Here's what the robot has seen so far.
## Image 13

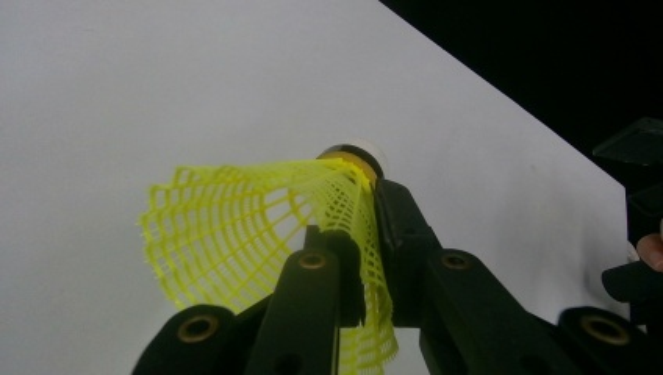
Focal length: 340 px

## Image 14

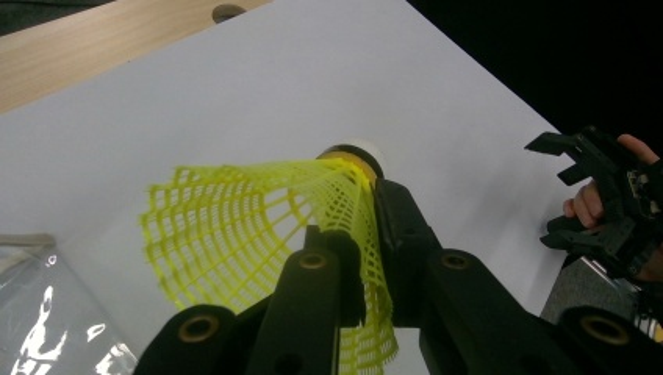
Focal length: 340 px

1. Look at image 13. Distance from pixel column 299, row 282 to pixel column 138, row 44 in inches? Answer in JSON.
{"result_in": 8.9}
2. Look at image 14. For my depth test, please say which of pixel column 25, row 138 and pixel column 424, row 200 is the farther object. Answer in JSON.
{"result": "pixel column 424, row 200"}
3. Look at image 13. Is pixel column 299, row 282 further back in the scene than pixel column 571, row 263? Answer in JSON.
{"result": false}
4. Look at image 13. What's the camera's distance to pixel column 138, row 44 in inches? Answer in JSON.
{"result_in": 8.7}
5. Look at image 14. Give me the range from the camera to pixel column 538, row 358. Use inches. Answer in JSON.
{"result_in": 1.8}
